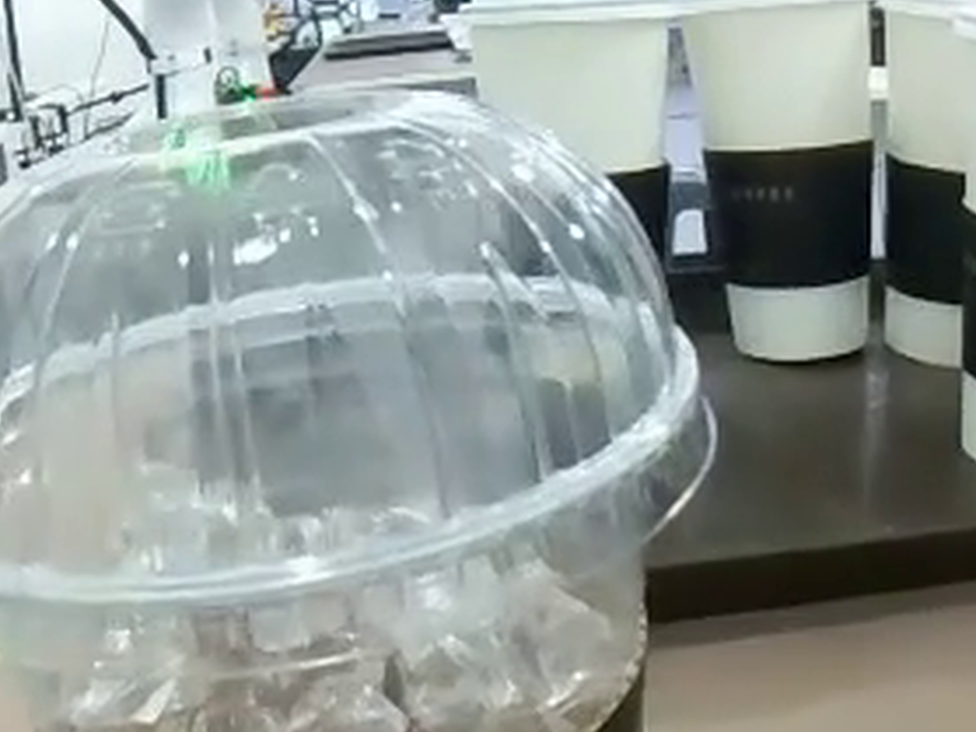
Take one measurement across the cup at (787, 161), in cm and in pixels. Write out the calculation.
Real size ≈ 7.1 cm
Edges: (707, 163), (872, 159)
Apparent size = √((872 - 707)² + (163 - 159)²) = 165 px
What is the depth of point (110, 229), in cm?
10.9
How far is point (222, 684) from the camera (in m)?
0.107
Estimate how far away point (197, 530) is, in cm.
10.5
